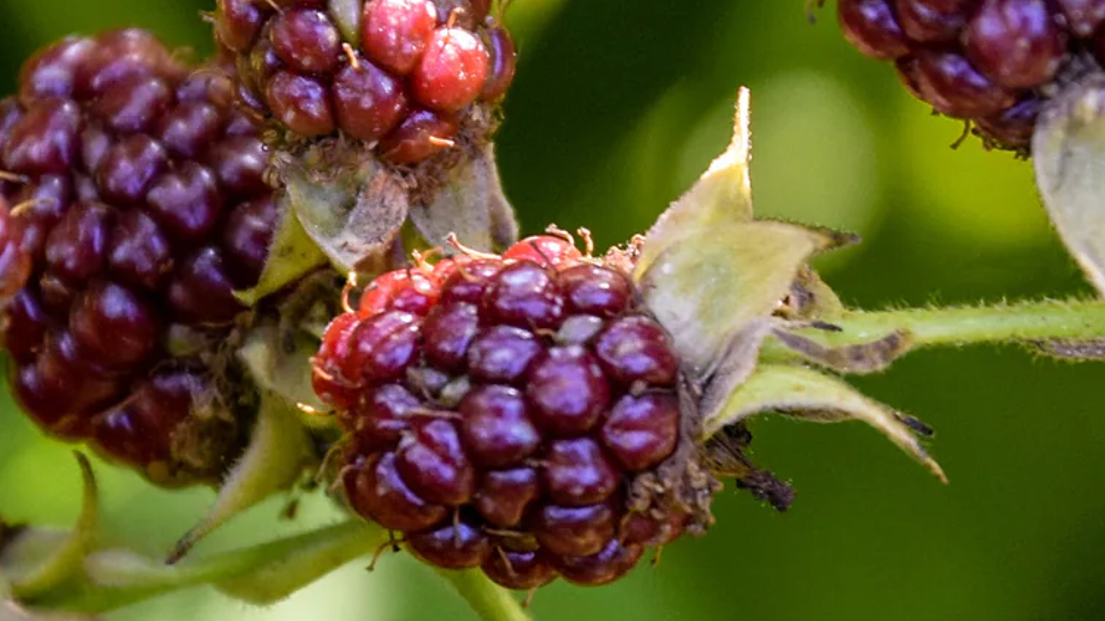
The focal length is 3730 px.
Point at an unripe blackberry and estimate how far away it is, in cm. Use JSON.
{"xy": [133, 247], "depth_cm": 15.9}
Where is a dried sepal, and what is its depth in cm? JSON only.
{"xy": [721, 270], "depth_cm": 15.5}
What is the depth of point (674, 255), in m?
0.16
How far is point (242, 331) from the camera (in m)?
0.16
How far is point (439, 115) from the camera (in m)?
0.16
